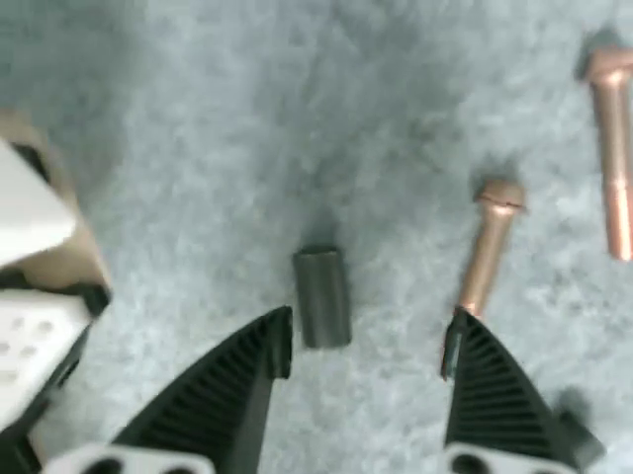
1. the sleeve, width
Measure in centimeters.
1.8 cm
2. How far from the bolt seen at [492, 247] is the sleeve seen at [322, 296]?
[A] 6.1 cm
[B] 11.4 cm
[A]
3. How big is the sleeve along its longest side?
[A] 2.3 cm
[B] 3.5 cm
[B]
